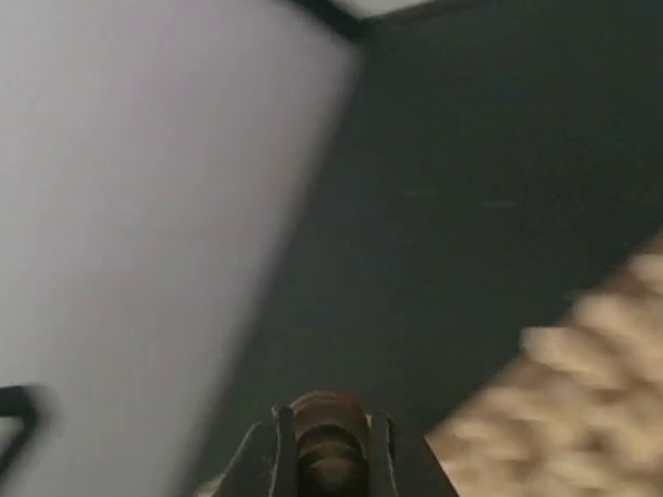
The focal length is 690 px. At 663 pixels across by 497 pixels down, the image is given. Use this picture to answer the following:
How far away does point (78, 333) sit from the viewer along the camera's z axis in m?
0.686

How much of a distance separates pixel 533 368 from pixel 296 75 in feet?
1.704

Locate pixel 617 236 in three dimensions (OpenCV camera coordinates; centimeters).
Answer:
(15.9, -0.7, 38.9)

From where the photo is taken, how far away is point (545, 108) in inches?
18.52

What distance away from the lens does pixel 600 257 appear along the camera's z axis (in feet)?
1.290

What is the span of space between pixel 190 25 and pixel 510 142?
0.395m

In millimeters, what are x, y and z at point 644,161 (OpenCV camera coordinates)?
(178, -49, 394)

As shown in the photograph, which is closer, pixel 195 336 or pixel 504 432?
pixel 504 432

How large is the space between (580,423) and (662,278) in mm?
79

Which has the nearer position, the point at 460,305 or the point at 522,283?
the point at 522,283

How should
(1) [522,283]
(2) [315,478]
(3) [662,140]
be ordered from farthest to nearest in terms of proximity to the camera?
(1) [522,283] → (3) [662,140] → (2) [315,478]

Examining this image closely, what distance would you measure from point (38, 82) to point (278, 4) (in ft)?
0.924

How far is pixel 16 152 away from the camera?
637 mm

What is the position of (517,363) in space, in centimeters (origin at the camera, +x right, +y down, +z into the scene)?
(10.7, 6.6, 40.8)

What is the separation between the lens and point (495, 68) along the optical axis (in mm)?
526

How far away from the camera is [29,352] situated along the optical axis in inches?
26.07

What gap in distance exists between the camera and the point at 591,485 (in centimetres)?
32.2

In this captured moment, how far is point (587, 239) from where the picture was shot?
0.403 m

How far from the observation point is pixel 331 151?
0.666 m

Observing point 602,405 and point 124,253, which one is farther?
point 124,253

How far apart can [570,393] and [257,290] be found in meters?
0.373

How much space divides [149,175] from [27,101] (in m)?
0.138

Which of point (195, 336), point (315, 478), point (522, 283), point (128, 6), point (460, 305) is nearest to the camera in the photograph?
point (315, 478)
